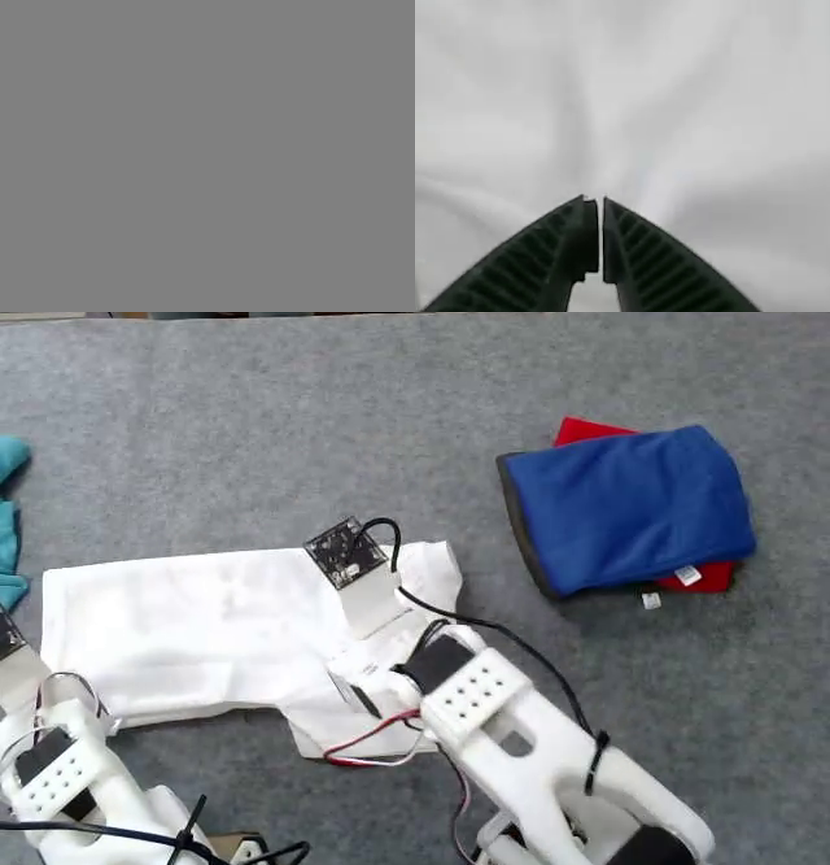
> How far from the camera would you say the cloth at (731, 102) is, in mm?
approx. 165 millimetres
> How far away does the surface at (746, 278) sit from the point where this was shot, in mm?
approx. 163 millimetres
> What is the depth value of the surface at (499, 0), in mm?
approx. 170 millimetres
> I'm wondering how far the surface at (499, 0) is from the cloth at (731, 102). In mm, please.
approx. 79 millimetres
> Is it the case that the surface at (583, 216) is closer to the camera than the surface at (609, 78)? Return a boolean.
true
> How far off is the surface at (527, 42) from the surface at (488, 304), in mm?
approx. 97 millimetres
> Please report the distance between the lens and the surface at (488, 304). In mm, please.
approx. 94 millimetres
